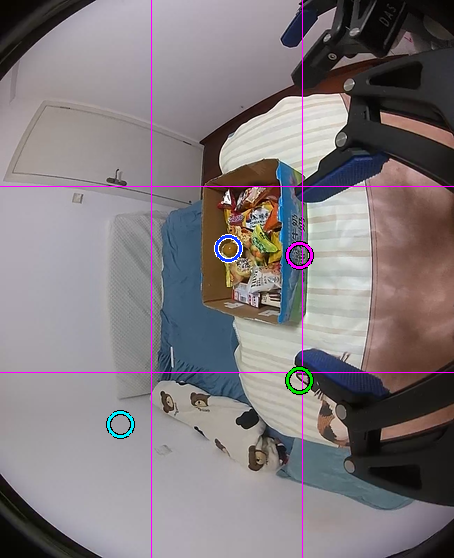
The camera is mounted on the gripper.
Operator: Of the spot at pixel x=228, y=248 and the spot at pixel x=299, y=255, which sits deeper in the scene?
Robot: the spot at pixel x=228, y=248
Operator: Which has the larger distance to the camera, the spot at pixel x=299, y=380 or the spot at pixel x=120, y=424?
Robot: the spot at pixel x=120, y=424
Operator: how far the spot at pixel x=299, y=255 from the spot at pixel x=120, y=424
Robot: around 1601 mm
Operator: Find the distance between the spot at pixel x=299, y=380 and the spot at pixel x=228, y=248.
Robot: around 376 mm
